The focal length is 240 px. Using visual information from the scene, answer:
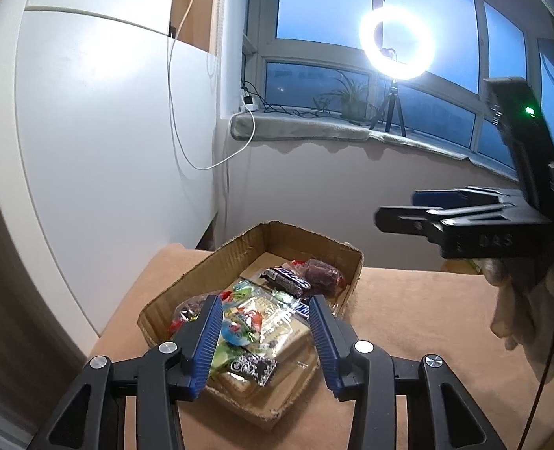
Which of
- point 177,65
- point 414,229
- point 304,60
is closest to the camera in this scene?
point 414,229

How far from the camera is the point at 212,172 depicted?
0.721 metres

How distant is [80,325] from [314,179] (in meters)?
0.708

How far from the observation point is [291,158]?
731mm

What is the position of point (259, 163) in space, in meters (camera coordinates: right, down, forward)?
(-0.053, -0.192, 0.746)

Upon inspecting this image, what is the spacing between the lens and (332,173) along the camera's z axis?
740 millimetres

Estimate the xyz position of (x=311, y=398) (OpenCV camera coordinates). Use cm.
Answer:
(3.8, 17.6, 20.1)

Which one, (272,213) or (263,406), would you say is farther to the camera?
(272,213)

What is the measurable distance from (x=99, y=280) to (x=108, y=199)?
10.7 cm

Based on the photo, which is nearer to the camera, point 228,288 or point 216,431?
point 216,431

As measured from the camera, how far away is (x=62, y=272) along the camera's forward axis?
0.597 ft

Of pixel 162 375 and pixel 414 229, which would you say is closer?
pixel 162 375

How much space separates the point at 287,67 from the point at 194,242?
46.37 inches

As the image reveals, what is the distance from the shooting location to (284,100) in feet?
4.301

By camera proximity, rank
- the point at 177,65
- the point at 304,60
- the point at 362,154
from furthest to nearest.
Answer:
1. the point at 304,60
2. the point at 362,154
3. the point at 177,65

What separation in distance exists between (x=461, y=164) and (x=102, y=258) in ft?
3.345

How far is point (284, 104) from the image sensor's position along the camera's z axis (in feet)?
4.339

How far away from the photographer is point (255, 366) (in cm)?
18.9

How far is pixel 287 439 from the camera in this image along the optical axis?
6.22 inches

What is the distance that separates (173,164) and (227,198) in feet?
1.193

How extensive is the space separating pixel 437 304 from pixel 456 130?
1.602 meters

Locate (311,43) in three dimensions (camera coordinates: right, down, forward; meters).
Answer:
(0.210, -1.055, 1.113)

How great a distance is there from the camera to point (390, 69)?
2.030ft
